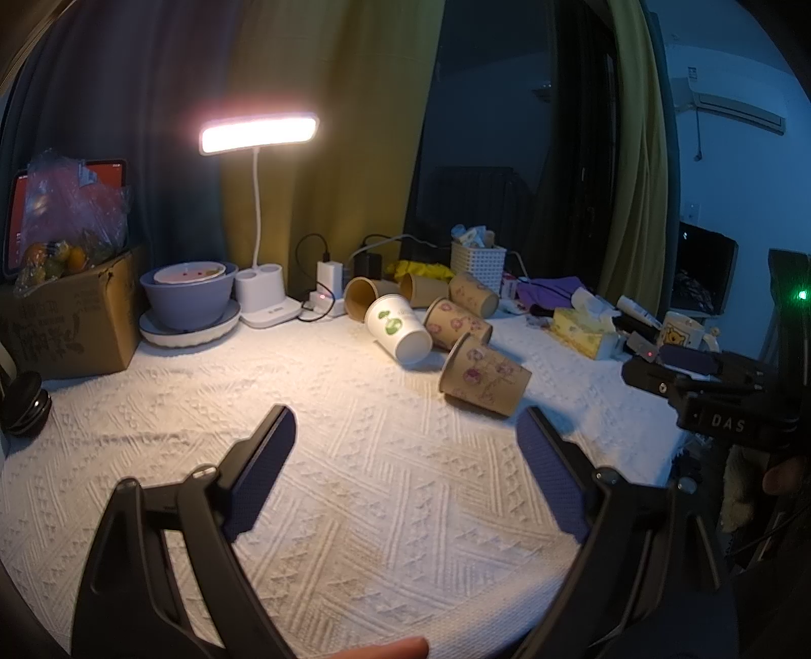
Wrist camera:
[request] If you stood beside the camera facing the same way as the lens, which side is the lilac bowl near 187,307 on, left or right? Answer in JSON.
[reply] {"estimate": "left"}
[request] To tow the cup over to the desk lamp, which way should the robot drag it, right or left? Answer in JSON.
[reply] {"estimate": "left"}
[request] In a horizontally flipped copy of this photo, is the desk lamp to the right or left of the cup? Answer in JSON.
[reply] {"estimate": "right"}
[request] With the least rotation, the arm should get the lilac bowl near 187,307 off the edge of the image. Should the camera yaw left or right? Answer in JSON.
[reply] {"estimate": "right"}
